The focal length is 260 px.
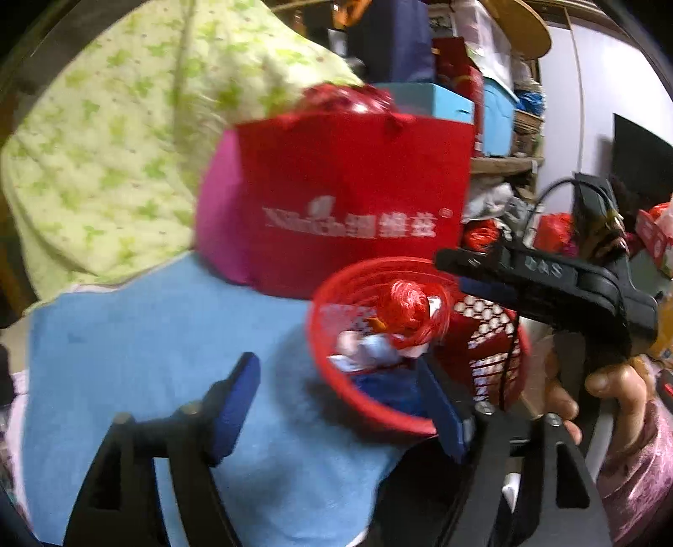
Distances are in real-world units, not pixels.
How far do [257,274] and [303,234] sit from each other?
182 mm

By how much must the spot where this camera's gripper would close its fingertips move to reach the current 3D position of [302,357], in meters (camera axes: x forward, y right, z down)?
(0.239, -0.049, 0.069)

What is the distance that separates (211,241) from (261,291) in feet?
0.555

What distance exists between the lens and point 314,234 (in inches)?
14.29

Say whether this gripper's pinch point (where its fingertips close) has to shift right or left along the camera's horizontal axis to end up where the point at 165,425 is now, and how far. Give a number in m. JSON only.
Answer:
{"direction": "left", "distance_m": 0.056}

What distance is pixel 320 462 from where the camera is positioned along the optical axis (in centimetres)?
24.2

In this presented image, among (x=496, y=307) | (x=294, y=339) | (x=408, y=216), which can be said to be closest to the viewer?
(x=496, y=307)

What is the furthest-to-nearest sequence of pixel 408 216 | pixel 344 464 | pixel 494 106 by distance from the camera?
pixel 494 106 > pixel 408 216 > pixel 344 464

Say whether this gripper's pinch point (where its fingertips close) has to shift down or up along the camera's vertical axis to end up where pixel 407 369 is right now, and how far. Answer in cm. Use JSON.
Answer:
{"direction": "down", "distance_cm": 4.1}

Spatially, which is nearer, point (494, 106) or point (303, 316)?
point (303, 316)

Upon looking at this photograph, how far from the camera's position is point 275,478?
22.4cm

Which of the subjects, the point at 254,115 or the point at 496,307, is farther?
the point at 254,115

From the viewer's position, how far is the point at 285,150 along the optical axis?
0.947 ft

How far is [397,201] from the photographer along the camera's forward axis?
12.25 inches

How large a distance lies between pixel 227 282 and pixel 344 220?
346 millimetres

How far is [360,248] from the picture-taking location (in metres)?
0.359

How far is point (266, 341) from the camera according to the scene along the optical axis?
0.399 metres

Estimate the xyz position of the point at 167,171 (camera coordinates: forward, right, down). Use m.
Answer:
(0.755, -0.644, -0.445)

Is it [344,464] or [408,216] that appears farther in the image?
[408,216]

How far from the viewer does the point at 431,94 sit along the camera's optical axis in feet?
1.410

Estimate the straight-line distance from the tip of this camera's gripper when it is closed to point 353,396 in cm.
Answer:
6.6

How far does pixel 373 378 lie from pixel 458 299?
183mm

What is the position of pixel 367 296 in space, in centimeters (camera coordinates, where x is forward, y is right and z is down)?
(34.3, 4.3, 1.2)

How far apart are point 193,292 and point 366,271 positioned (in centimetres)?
41.9

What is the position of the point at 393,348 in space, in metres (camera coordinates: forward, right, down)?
(0.233, 0.055, 0.057)

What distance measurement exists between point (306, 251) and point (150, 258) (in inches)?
26.37

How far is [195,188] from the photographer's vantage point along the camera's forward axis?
2.639ft
